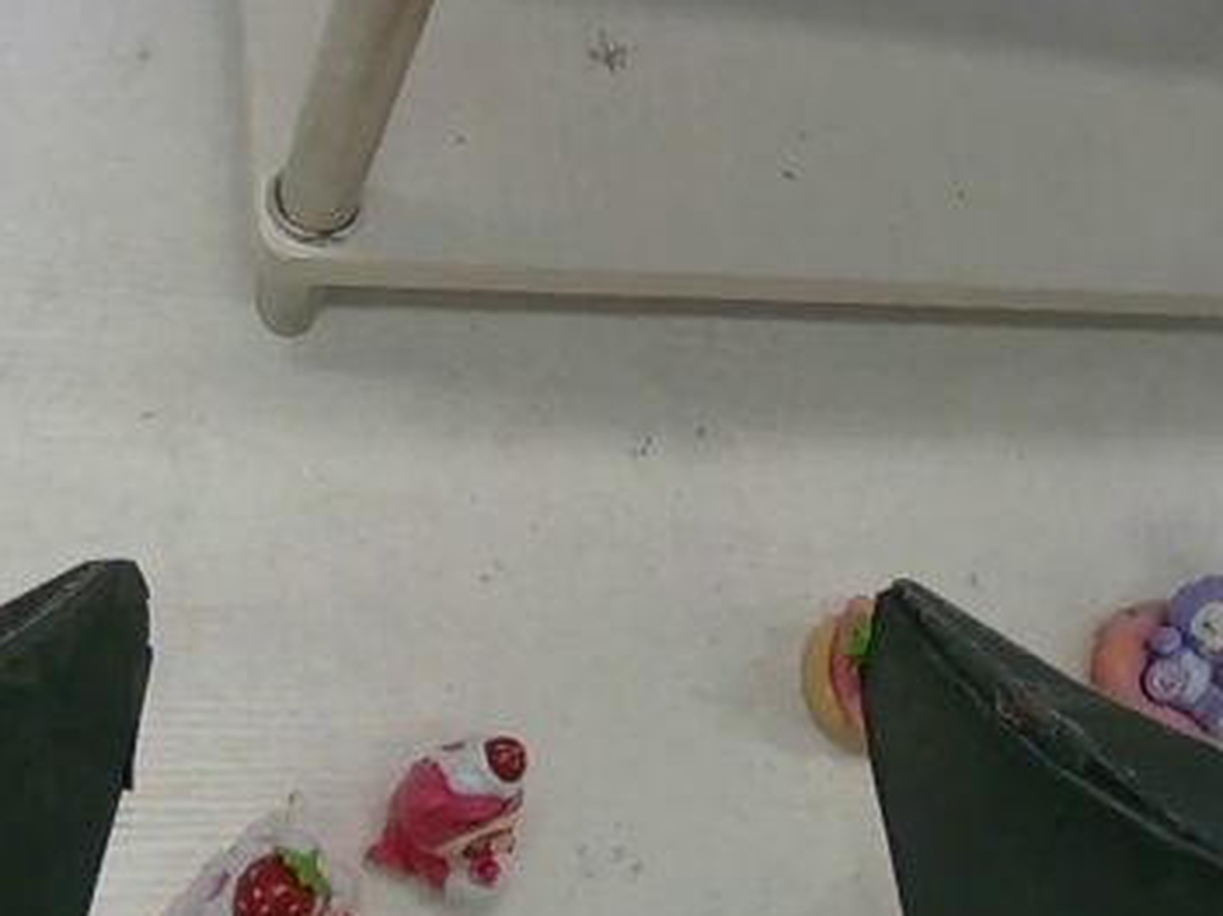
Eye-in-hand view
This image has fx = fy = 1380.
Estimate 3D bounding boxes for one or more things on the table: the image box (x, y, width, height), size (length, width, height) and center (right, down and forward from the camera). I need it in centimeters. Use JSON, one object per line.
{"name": "red and white figurine", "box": [366, 735, 160, 178], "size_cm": [4.1, 3.5, 6.3], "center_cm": [-4.9, 10.8, 40.1]}

